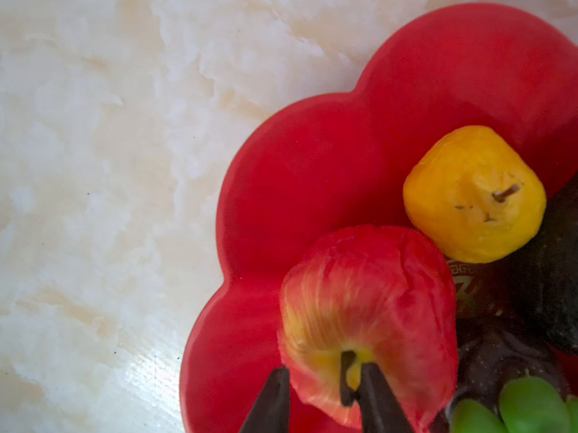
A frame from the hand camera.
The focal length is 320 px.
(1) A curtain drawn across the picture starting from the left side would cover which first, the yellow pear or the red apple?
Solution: the red apple
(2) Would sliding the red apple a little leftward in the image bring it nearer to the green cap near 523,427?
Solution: no
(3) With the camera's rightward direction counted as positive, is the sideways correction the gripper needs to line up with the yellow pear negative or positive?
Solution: positive
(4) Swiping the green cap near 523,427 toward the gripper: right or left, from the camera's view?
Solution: left
